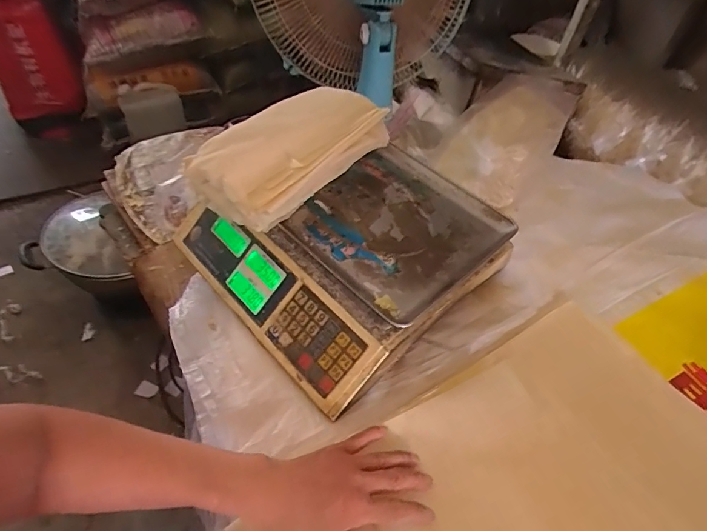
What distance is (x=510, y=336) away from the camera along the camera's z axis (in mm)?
556

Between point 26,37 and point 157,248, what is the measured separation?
4.313ft

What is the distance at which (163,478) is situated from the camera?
0.345 metres

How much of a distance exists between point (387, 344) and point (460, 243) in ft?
0.527

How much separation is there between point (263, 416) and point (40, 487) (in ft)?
0.645

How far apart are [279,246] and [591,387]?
41.0cm

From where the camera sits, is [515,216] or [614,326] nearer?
[614,326]

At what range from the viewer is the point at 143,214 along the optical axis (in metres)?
0.765

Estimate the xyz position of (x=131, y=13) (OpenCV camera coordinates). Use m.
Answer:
(-0.712, -0.808, 1.358)

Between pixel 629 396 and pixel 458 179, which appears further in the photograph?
pixel 458 179

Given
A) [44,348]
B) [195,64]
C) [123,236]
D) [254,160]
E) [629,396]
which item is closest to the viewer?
[254,160]

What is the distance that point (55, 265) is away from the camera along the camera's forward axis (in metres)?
0.990

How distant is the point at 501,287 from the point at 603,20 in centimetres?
118.1

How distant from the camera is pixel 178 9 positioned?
1394mm

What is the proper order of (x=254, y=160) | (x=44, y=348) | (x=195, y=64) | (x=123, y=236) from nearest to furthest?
(x=254, y=160), (x=123, y=236), (x=44, y=348), (x=195, y=64)

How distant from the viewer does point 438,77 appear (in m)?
0.994

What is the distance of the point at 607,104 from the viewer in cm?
89.3

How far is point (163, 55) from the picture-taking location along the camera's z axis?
4.722 feet

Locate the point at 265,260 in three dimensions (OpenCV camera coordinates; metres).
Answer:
(-0.108, -0.006, 0.523)

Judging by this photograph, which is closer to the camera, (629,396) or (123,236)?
(629,396)

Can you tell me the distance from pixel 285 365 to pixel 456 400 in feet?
0.652

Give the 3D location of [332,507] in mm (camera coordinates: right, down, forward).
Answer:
(-17, 201, 353)

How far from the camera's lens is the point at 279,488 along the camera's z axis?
0.356 m
